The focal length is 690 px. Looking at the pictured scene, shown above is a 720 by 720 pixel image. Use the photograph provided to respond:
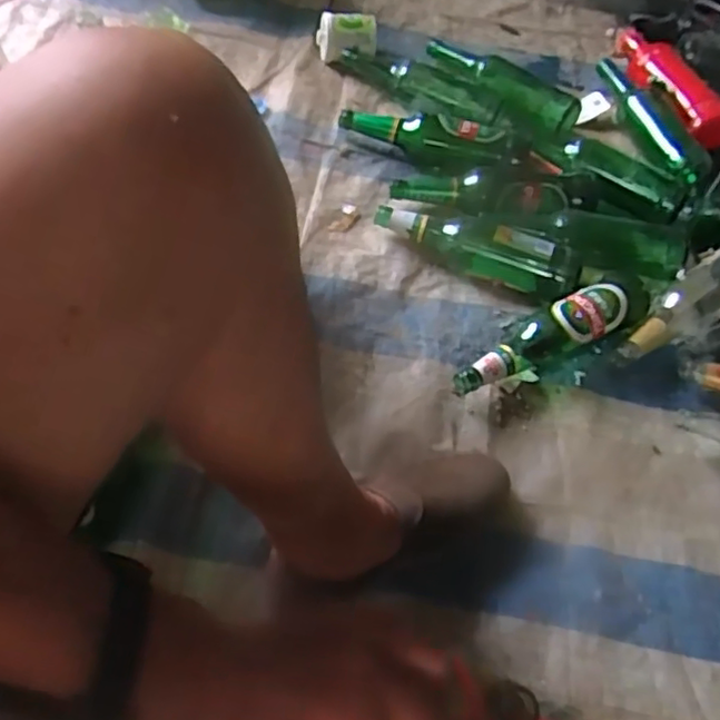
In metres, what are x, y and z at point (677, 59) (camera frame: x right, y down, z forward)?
(0.515, -0.489, 1.129)

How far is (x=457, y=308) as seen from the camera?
0.869 metres

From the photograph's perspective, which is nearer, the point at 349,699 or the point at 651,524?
the point at 349,699

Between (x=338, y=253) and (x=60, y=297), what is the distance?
0.652 m

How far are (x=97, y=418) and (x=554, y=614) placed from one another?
0.522 meters

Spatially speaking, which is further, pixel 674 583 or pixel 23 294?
pixel 674 583

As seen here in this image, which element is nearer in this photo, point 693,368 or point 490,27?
point 693,368

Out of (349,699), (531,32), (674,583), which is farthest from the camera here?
(531,32)

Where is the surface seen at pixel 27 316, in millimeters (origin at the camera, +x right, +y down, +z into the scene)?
(-132, -17, 272)

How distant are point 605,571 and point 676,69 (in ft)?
2.740

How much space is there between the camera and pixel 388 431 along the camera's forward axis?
2.508 ft

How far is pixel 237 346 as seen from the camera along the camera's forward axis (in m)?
0.367

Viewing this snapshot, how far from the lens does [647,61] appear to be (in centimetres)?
111.5

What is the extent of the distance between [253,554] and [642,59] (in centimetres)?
98.3

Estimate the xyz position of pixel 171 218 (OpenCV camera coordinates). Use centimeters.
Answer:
(-7.8, -5.9, 28.4)

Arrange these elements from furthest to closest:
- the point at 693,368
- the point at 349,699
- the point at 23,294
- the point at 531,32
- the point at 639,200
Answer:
the point at 531,32 > the point at 639,200 > the point at 693,368 > the point at 349,699 > the point at 23,294

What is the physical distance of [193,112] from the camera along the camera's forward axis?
0.277 metres

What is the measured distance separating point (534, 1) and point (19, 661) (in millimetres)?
1374

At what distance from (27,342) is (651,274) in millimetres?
828

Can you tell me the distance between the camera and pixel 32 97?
0.266m

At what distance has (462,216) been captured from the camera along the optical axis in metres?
0.903

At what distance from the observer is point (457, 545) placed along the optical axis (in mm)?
676

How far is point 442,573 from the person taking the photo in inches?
26.36
